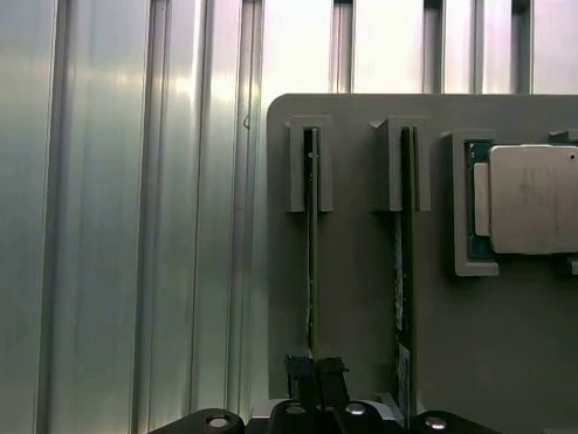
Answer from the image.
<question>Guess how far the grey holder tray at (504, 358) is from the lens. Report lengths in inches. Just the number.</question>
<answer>7.5</answer>
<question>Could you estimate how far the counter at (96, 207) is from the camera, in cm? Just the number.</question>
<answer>19.5</answer>
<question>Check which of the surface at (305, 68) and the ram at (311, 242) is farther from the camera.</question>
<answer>surface at (305, 68)</answer>
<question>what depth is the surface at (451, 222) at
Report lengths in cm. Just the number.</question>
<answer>18.4</answer>
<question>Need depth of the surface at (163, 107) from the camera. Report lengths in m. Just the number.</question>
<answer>0.197</answer>
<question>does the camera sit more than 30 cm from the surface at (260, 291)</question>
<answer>No.</answer>
